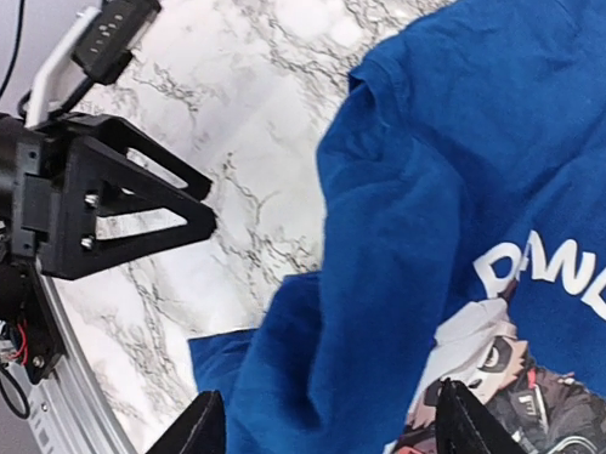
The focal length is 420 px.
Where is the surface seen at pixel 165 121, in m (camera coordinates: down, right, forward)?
(-0.093, -0.124, 0.356)

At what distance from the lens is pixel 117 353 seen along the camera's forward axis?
0.32 meters

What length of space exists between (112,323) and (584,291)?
1.132ft

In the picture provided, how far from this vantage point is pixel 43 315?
356mm

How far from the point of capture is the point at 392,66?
243 mm

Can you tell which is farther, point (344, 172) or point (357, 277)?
point (344, 172)

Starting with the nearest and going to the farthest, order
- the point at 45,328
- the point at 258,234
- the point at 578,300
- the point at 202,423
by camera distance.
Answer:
the point at 202,423
the point at 578,300
the point at 258,234
the point at 45,328

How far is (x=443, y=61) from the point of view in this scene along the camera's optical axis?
24.9 centimetres

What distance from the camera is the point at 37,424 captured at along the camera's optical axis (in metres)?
0.34

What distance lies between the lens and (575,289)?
7.58 inches

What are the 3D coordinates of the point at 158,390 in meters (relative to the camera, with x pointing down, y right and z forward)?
(0.125, -0.110, 0.292)

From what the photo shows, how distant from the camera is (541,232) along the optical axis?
0.659 feet

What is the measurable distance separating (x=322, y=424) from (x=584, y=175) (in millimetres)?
192

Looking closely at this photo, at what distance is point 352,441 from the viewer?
0.450 feet

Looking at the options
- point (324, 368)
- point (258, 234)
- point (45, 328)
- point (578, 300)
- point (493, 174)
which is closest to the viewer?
point (324, 368)

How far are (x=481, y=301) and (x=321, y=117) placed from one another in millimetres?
172

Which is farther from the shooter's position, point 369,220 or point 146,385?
point 146,385

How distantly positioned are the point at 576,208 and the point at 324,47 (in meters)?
0.21

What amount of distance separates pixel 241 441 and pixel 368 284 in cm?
7.6

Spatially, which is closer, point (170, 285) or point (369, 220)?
point (369, 220)

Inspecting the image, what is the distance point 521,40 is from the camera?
0.753 ft

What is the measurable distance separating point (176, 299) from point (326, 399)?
20.0 centimetres

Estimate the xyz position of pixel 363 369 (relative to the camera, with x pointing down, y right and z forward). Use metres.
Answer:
(0.051, 0.021, 0.144)
